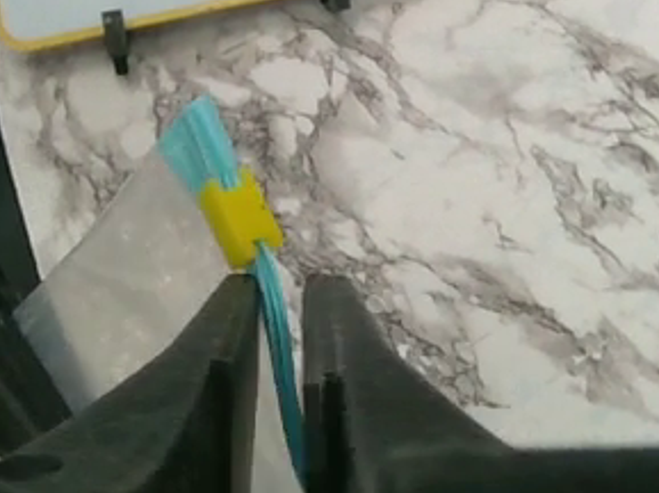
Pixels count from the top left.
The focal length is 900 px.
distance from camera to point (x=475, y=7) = 59 cm
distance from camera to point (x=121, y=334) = 18 cm
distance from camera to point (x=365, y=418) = 9 cm
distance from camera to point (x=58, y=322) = 19 cm
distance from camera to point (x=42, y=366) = 19 cm
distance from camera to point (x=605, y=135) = 52 cm
